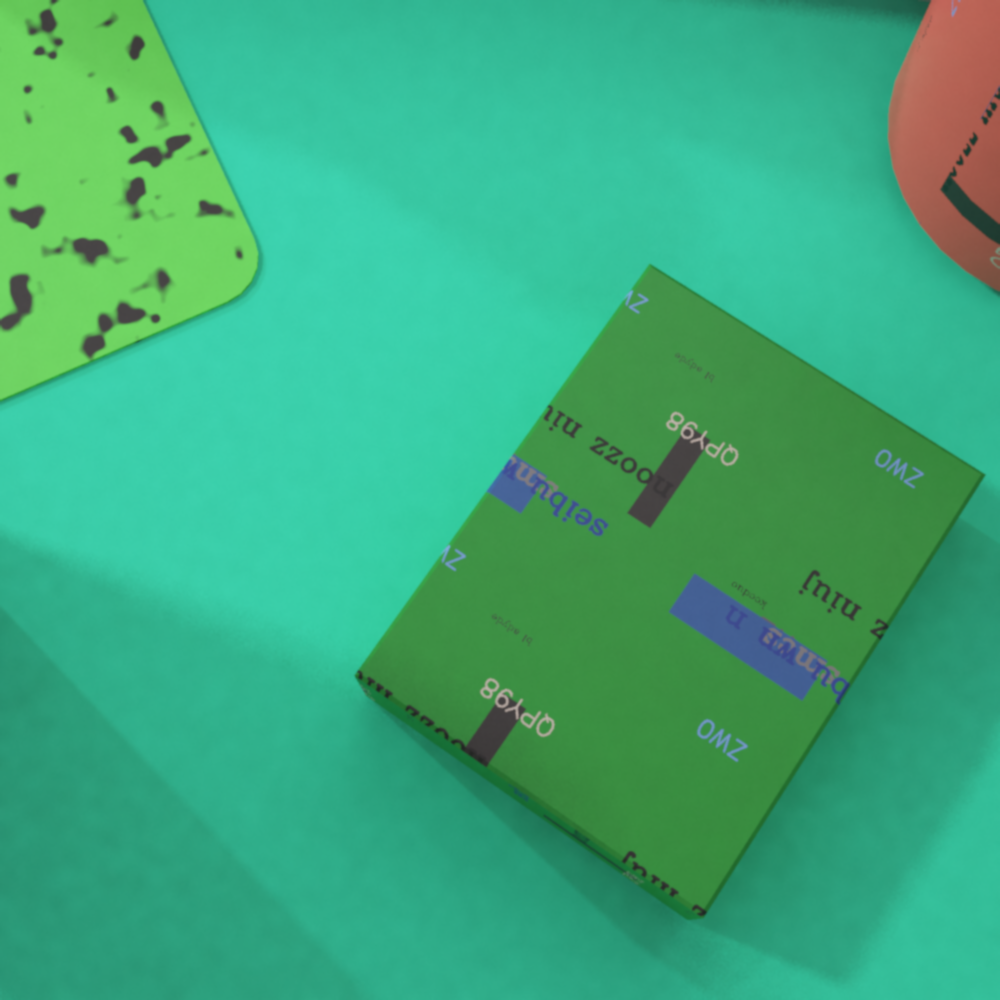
Measure the straight-line distance from the surface at (x=849, y=662) to the box at (x=669, y=590). Reply in plain English.
Answer: That's roughly 3.3 cm.
Measure the straight-line distance from the surface at (x=749, y=593) to the surface at (x=62, y=786). Reply in plain English.
Answer: That's roughly 13.0 cm.
Measure the straight-line distance from the surface at (x=657, y=771) to the surface at (x=701, y=646). Reply in plain English.
Answer: That's roughly 2.3 cm.
Measure the straight-line distance from the surface at (x=843, y=680) to the surface at (x=652, y=687). Reply in plain English.
Answer: That's roughly 3.3 cm.
